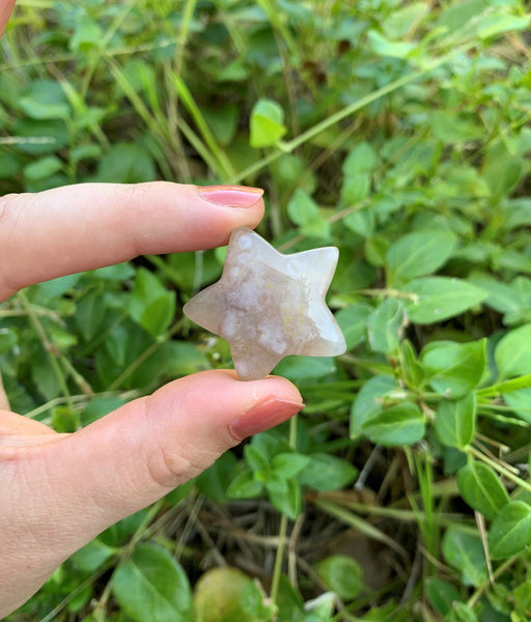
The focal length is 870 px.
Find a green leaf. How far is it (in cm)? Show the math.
Location: (441, 299)
Edges: (407, 305), (486, 292)
Apparent span = √((486 - 407)² + (305 - 292)²) = 80 px
Physical span ≈ 3.5 cm
Depth = focal length · physical span / apparent span = 870 · 3.5 / 80 = 38.1 cm
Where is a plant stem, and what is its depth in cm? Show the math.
Location: (347, 112)
Edges: (229, 180), (476, 41)
Apparent span = √((476 - 229)² + (180 - 41)²) = 283 px
Physical span ≈ 13.1 cm
Depth = focal length · physical span / apparent span = 870 · 13.1 / 283 = 40.3 cm
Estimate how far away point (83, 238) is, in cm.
34.5
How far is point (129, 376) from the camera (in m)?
0.41
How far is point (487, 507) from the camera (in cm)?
32.9
